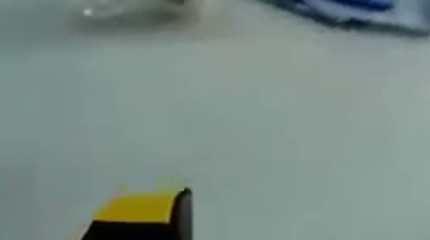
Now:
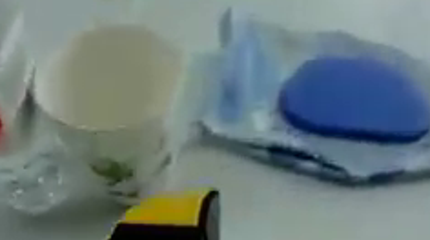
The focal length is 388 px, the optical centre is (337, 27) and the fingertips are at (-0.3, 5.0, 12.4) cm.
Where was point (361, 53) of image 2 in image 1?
out of view
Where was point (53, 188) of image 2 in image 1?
[115, 5]
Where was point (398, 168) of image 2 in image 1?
[366, 18]
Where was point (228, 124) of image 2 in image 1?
out of view
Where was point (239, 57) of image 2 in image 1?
out of view
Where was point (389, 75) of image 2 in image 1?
out of view
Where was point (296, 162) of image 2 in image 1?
[293, 4]
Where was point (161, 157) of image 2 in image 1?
out of view
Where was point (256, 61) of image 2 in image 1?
out of view
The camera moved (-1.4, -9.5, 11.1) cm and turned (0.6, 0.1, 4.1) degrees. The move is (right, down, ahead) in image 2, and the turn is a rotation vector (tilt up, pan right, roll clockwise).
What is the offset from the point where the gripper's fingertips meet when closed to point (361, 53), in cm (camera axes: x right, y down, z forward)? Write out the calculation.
Match in image 1: out of view, so can't triangulate
Depth by eye ≈ 31.1 cm
Right of the camera = (x − centre x) × depth ÷ focal length = (361 − 337) × 31.1 ÷ 388 = 1.9 cm
Down from the camera = (y − centre y) × depth ÷ focal length = (53 − 27) × 31.1 ÷ 388 = 2.1 cm
Offset = (right, down, depth) − fingertips = (1.9, 2.1, 31.1) − (-0.3, 5.0, 12.4) = (2.2, -2.9, 18.7) cm
Between the fingers? no
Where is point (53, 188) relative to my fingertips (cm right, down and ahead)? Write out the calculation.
Match in image 1: (115, 5)
Lens distortion: too large to triangulate
Depth by eye ≈ 16.0 cm
Right of the camera ≈ -16.0 cm
Down from the camera ≈ 9.0 cm
Offset = (right, down, depth) − fingertips = (-16.0, 9.0, 16.0) − (-0.3, 5.0, 12.4) = (-15.7, 4.0, 3.6) cm
Between the fingers? no
